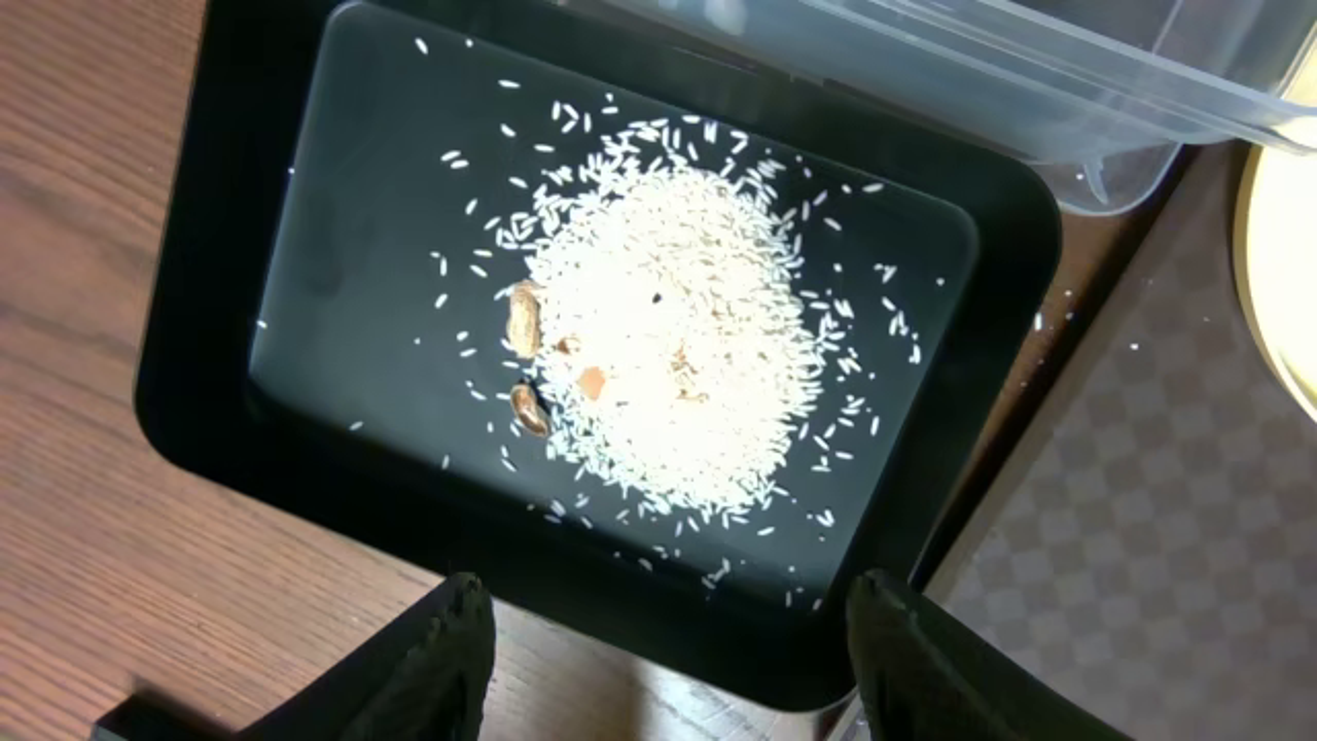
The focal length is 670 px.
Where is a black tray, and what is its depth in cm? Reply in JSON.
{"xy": [250, 412], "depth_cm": 27.3}
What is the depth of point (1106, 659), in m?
0.245
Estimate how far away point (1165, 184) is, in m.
0.217
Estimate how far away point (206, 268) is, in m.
0.243
